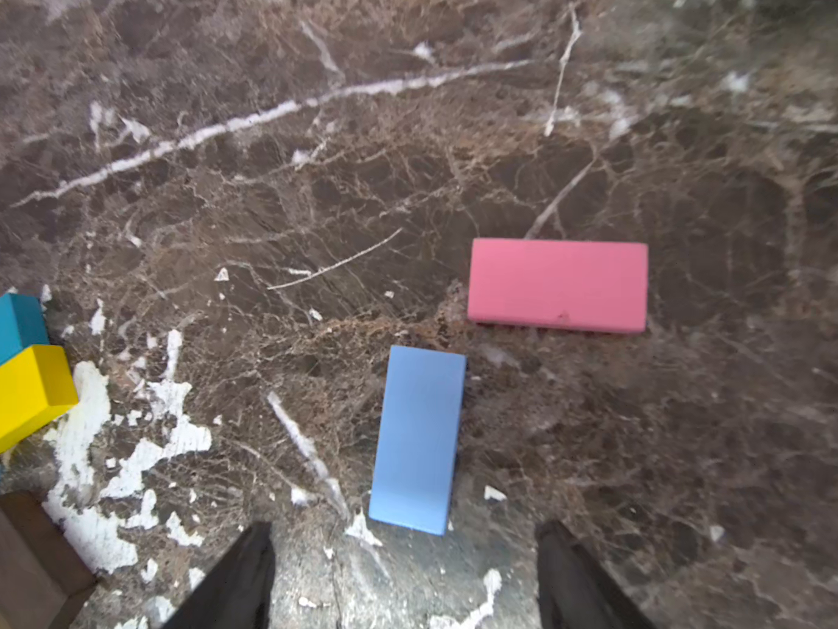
- Compute the x-y correction (tool frame, no approach) needed to point the gripper at the pink block at [558, 285]. [cm] Digits only. Count right and up as positive.
= (5.5, 3.0)
- find the forward offset of the pink block at [558, 285] from the fingertips along the tool axis
[cm] Digits only.
= 7.3
